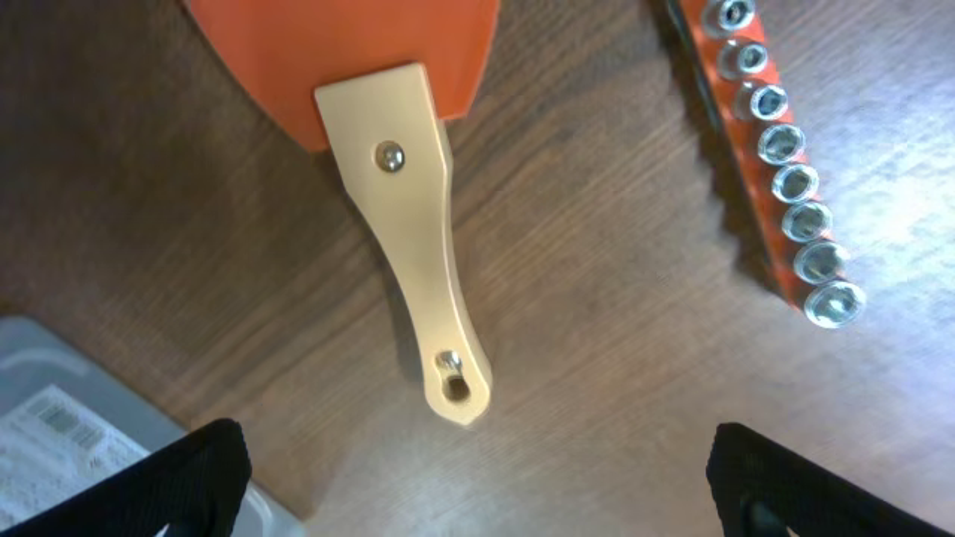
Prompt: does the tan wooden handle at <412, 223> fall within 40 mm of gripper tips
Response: No

